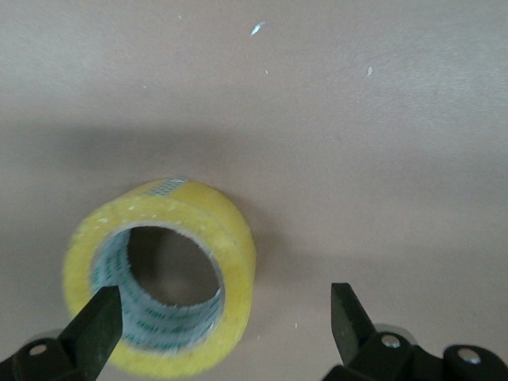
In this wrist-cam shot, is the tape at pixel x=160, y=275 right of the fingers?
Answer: No
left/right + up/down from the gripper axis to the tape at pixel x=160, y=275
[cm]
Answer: Left by 4.9 centimeters / down by 2.7 centimeters
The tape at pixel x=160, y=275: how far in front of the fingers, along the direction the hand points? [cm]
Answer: 7.6 centimeters
